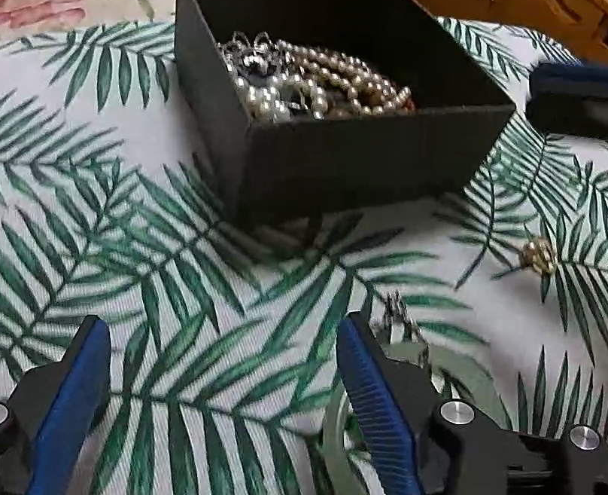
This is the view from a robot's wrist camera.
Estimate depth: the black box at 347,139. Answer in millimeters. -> about 160 mm
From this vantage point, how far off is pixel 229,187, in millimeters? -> about 175 mm
